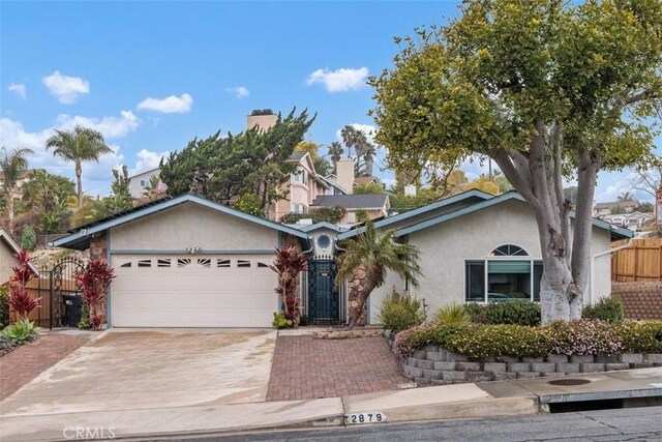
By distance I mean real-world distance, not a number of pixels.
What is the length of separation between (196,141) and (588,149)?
37.3 m

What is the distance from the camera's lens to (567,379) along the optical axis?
10016 mm

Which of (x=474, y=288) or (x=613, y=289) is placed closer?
(x=474, y=288)

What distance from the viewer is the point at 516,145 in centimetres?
1110

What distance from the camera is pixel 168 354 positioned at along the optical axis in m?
14.0

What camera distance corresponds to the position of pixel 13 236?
47500mm

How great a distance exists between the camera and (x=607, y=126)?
1113cm

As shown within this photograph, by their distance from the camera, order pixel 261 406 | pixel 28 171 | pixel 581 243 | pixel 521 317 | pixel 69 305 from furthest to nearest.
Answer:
1. pixel 28 171
2. pixel 69 305
3. pixel 521 317
4. pixel 581 243
5. pixel 261 406

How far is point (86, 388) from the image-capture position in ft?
36.4

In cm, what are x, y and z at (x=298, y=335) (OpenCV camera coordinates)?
(-90, 317, 1611)

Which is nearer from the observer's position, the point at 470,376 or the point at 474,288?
the point at 470,376

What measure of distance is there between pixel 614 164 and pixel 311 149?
2193 inches

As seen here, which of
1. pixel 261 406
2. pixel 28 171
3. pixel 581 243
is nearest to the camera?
pixel 261 406

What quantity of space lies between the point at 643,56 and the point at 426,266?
7.90m

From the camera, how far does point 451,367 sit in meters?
10.5

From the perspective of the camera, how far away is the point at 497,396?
901cm

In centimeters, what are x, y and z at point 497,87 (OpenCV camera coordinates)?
(317, -255, 1114)

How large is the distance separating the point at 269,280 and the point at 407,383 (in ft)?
26.4

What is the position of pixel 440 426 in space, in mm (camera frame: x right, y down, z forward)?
(1516, 2859, 8109)

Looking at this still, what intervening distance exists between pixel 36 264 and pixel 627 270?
33.9 meters

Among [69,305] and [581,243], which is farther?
[69,305]

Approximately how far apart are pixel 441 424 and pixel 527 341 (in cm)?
301

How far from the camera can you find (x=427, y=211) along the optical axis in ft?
57.9
